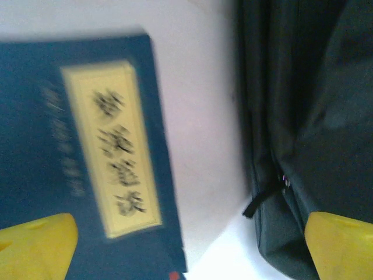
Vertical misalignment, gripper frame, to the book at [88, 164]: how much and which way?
Up: 10 millimeters.
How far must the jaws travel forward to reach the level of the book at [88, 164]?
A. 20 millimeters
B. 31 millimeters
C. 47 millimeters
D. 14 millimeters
B
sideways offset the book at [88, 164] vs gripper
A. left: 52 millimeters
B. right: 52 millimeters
A
